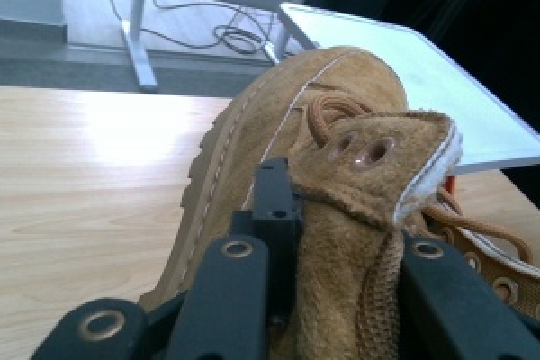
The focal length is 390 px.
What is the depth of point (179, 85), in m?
1.644
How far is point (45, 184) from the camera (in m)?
0.360
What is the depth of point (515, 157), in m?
0.373
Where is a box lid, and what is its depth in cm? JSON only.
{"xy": [416, 80], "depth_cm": 42.5}
